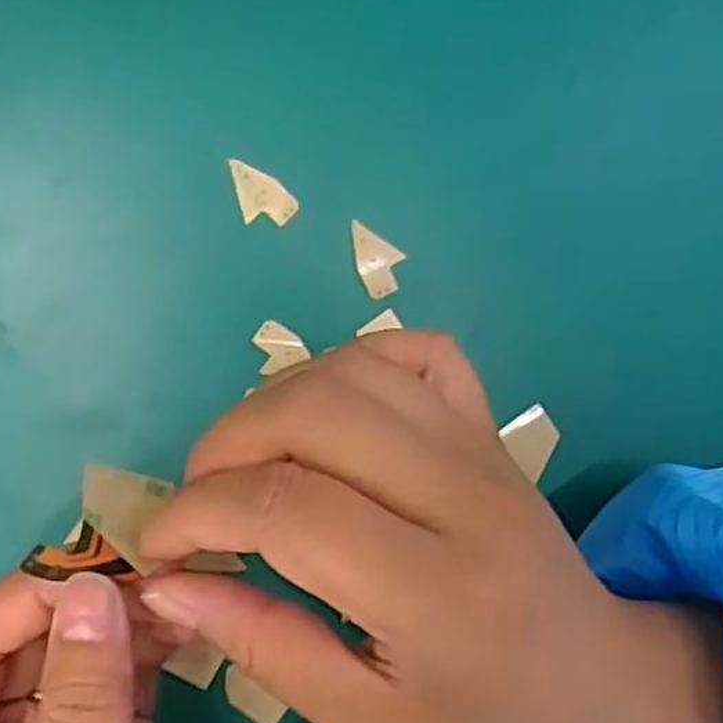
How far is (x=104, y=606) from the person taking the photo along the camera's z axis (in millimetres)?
205

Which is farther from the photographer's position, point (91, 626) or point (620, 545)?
point (620, 545)

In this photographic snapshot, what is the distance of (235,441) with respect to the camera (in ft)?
0.653

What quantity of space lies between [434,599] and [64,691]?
0.085m

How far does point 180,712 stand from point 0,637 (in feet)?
0.317

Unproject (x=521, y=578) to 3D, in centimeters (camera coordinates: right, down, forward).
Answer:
(3.3, 4.5, 18.5)

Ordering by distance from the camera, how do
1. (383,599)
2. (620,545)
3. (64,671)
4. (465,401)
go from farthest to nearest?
1. (620,545)
2. (465,401)
3. (64,671)
4. (383,599)

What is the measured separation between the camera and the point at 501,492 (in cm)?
19.8

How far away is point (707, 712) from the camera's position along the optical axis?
22.0 cm

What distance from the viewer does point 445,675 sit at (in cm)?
18.1

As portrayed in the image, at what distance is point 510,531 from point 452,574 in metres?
0.021

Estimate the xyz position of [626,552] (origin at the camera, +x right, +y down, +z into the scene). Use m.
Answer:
(0.077, 0.056, 0.258)

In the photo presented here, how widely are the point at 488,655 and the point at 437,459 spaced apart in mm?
42

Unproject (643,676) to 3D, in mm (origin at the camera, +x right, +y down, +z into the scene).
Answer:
(69, 77, 216)

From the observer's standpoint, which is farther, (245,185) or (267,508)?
(245,185)

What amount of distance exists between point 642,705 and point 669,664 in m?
0.019

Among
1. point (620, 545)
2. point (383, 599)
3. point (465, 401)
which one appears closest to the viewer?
point (383, 599)

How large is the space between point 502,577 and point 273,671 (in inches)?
2.33

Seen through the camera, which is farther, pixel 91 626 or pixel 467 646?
pixel 91 626

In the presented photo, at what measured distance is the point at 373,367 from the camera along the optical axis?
0.212m

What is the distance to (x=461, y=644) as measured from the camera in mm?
179

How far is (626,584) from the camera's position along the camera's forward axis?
26.2 centimetres

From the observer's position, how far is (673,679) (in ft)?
0.725
